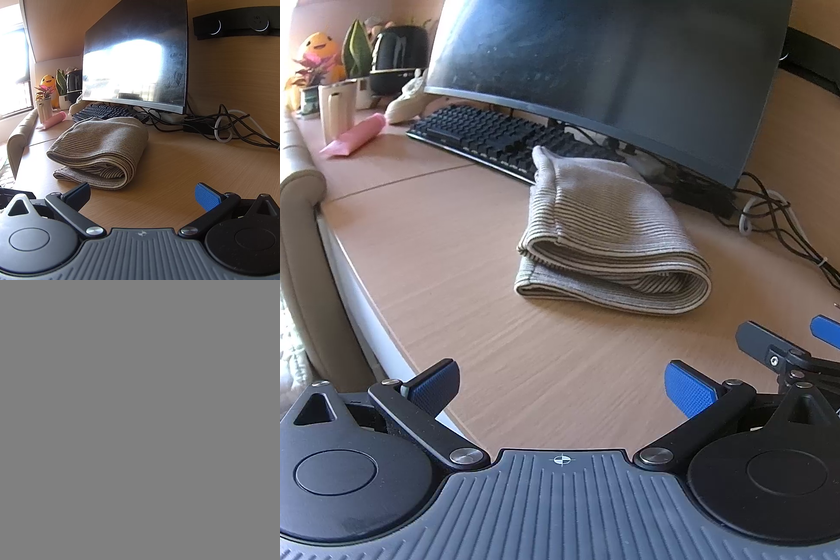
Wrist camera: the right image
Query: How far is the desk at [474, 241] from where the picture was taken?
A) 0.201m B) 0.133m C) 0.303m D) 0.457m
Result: C
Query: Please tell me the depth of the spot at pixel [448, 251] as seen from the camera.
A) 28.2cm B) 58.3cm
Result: A
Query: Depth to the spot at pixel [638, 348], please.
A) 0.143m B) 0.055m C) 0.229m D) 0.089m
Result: C
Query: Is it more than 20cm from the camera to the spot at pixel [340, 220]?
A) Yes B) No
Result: A
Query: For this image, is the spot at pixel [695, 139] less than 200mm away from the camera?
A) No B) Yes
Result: A
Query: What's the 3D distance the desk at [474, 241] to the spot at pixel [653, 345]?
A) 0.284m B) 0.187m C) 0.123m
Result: B
